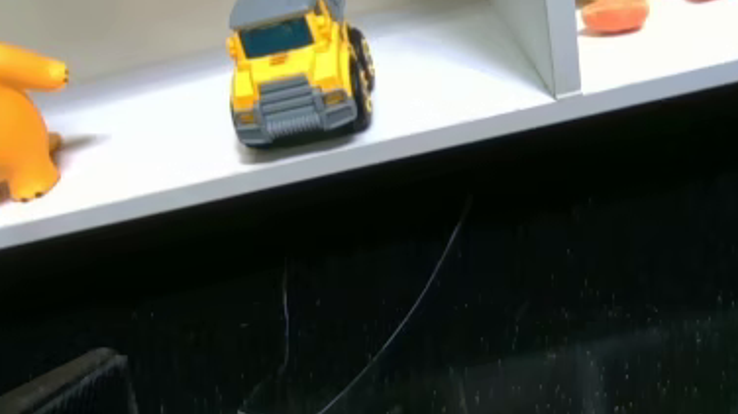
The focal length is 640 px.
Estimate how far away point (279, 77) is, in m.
0.281
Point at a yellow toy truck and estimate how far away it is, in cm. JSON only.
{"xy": [303, 81], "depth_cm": 28.1}
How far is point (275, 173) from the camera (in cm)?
30.7
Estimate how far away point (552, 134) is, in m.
0.457
